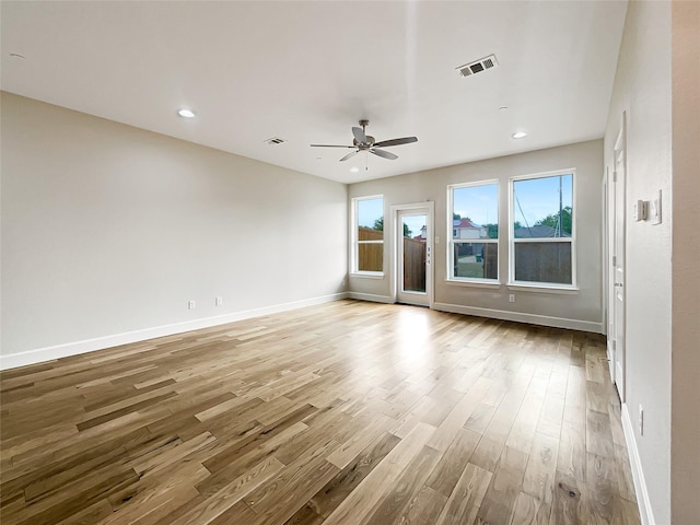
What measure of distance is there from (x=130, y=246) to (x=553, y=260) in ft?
20.6

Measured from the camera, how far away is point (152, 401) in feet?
8.04

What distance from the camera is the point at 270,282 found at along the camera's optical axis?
18.9 ft

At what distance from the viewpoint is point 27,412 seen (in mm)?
2301

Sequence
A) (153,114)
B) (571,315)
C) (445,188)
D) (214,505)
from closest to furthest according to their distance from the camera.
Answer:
(214,505)
(153,114)
(571,315)
(445,188)

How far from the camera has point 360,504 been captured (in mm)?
1442

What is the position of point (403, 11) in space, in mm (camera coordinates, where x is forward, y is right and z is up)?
(2041, 365, 1729)

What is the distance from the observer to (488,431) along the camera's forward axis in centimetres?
203

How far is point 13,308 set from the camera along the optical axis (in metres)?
3.13

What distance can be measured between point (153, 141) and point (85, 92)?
41.9 inches

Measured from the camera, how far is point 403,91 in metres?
3.08

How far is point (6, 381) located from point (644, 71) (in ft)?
17.6

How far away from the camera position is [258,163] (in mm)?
5488

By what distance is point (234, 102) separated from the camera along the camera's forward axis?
3.30m

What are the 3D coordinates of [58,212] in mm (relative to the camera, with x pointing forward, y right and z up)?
(3398, -3342, 571)

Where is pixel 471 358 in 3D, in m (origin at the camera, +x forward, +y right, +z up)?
(3.35, 1.38, -1.08)

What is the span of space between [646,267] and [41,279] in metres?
5.21

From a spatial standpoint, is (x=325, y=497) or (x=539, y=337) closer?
(x=325, y=497)

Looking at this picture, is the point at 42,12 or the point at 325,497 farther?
the point at 42,12

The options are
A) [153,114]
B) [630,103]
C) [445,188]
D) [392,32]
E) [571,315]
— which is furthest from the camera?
[445,188]

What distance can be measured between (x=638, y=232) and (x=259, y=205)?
16.9ft

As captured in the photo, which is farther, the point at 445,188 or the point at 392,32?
the point at 445,188

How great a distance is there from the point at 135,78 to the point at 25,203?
1.86 m
